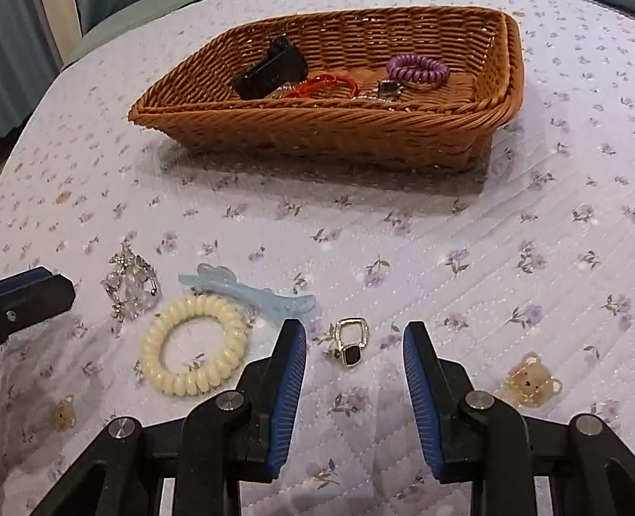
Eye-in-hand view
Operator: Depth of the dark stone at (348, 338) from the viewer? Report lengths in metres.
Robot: about 0.157 m
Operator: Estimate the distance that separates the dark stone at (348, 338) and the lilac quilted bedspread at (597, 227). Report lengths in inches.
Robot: about 5.7 in
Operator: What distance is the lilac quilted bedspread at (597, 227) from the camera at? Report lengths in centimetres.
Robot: about 15.5 cm
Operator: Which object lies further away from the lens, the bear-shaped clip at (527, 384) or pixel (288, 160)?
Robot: pixel (288, 160)
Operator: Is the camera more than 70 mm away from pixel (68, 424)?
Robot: yes
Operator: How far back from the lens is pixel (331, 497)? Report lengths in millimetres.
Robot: about 113 mm
